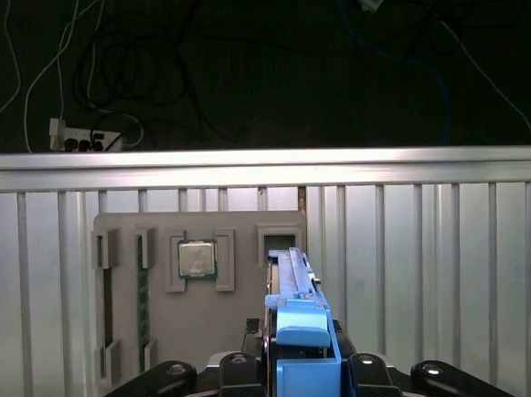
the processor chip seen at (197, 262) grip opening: 3.4 centimeters.
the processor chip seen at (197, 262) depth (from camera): 34.2 centimeters.
